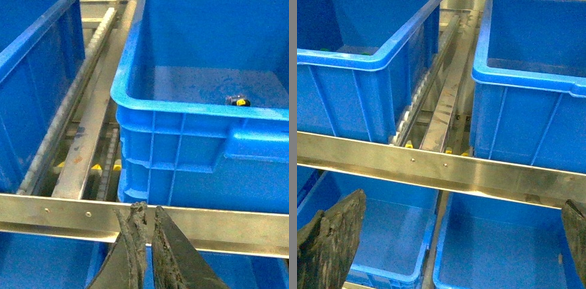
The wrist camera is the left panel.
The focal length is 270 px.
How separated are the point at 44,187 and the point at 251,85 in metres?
0.487

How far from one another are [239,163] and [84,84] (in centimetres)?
45.5

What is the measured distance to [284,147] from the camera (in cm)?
24.4

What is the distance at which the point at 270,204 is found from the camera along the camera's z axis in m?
0.321

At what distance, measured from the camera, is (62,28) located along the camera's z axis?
19.79 inches

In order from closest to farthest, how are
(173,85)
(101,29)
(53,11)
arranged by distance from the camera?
(53,11), (173,85), (101,29)

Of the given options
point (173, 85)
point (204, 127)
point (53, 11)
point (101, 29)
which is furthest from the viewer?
point (101, 29)

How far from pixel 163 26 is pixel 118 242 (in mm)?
622

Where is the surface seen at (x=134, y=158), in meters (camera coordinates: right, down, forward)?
(-0.012, 0.015, 0.290)

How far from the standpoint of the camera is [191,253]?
0.239 ft

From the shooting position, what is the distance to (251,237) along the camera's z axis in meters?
0.350

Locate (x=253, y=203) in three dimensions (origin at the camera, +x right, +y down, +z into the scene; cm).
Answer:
(12.7, 7.0, 32.1)

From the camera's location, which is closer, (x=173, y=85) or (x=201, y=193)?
(x=201, y=193)

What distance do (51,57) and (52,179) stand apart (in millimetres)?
208

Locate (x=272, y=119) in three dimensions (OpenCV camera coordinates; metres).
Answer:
(0.108, -0.021, 0.236)

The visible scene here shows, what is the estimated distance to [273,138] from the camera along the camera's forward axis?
0.241m

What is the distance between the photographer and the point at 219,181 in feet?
0.969

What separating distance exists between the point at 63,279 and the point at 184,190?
61.5cm

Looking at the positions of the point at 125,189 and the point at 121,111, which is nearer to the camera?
the point at 121,111

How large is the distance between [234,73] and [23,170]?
52.1 cm

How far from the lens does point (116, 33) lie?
0.811 m

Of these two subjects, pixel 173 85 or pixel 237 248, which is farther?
pixel 173 85

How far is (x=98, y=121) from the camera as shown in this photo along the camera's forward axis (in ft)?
1.566
